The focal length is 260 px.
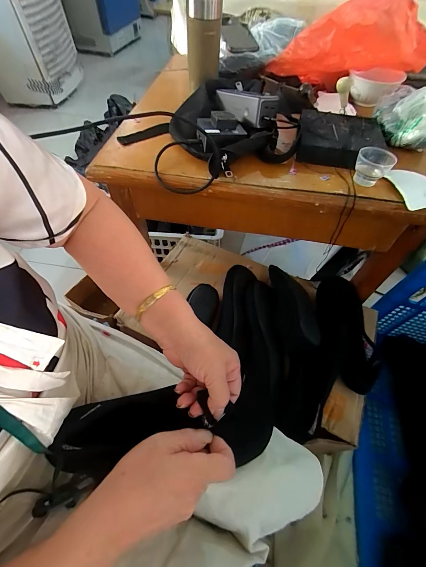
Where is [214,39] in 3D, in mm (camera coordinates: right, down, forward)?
(3, -489, 524)

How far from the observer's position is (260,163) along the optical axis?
0.462 m

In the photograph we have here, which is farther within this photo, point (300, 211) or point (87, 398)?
point (300, 211)

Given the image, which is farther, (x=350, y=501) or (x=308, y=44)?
(x=350, y=501)

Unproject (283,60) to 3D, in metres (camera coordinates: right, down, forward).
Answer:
(0.165, -0.523, 0.613)

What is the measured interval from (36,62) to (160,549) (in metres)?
2.221

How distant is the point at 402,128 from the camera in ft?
1.608

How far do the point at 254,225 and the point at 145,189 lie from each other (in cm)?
21.0

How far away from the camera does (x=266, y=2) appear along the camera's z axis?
67.0 cm

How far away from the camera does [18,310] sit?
194 millimetres

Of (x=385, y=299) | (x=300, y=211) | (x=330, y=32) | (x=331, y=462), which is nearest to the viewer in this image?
(x=300, y=211)

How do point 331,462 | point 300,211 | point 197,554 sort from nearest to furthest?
point 197,554
point 300,211
point 331,462

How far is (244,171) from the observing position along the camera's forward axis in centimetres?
45.5

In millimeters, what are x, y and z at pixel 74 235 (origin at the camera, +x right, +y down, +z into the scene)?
(-162, -56, 305)

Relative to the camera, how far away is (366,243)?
0.501 m

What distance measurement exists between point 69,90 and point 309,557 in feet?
8.318

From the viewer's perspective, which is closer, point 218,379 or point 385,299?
point 218,379

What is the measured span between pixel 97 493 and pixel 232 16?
3.316 ft

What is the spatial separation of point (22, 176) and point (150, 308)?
166mm

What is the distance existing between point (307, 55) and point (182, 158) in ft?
1.332

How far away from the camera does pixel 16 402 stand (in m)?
0.200

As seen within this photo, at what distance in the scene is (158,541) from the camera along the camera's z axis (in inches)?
11.62

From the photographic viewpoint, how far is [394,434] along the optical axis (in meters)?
0.727
